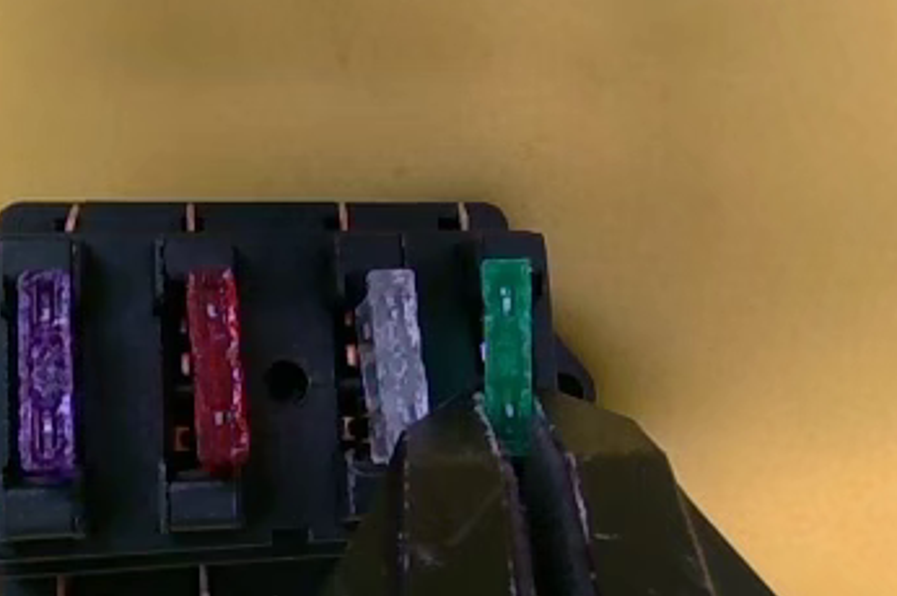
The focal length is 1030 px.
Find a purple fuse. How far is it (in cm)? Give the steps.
Position in the image: (47, 338)
Opposite edges: (42, 271), (47, 480)
Span in the image = √((47 − 42)² + (480 − 271)²) = 209 px
Physical span ≈ 2.3 cm
Distance = focal length × physical span / span in the image = 1030 × 2.3 / 209 = 11.3 cm
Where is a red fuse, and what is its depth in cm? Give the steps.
Position in the image: (219, 332)
Opposite edges: (208, 267), (225, 473)
Span in the image = √((225 − 208)² + (473 − 267)²) = 207 px
Physical span ≈ 2.3 cm
Distance = focal length × physical span / span in the image = 1030 × 2.3 / 207 = 11.4 cm
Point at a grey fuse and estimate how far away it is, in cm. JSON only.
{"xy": [392, 343], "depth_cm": 11.5}
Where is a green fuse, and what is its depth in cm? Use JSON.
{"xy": [504, 327], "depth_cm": 9.9}
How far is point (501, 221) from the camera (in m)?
0.131
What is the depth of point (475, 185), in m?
0.139
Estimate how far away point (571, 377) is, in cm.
12.9
